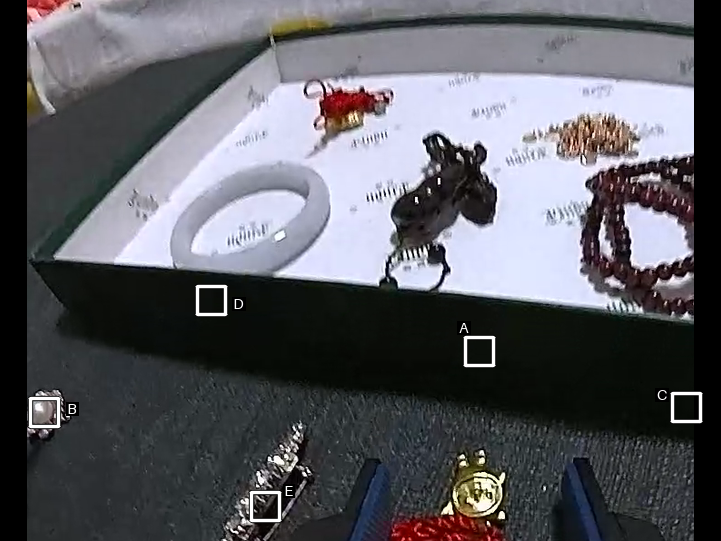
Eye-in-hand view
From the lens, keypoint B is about 178 mm away.
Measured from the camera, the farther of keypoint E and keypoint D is keypoint D.
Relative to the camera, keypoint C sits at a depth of 122 mm.
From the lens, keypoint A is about 135 mm away.
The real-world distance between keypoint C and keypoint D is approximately 136 mm.
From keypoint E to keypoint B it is 106 mm.
